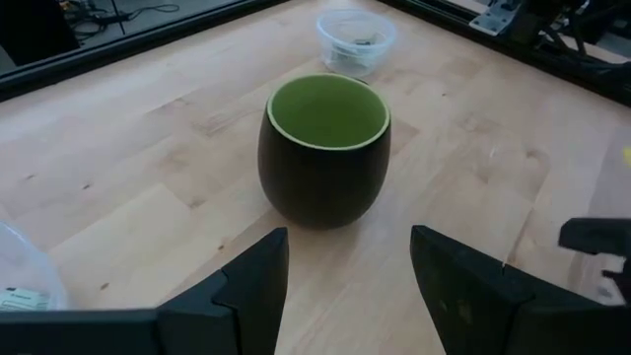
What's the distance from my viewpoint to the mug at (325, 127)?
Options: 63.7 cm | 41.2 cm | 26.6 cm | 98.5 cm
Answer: 26.6 cm
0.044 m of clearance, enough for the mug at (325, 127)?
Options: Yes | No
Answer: No
